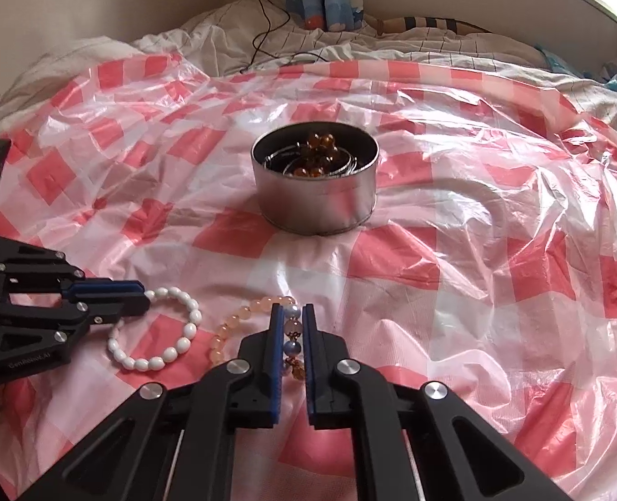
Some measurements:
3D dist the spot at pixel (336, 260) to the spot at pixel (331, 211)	36 millimeters
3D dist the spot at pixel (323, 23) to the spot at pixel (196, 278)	867 millimeters
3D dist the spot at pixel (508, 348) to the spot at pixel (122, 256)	290 millimeters
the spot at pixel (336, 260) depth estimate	171 millimeters
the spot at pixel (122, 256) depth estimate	207 millimeters
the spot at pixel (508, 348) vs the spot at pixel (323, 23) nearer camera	the spot at pixel (508, 348)
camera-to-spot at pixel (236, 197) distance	231 millimeters
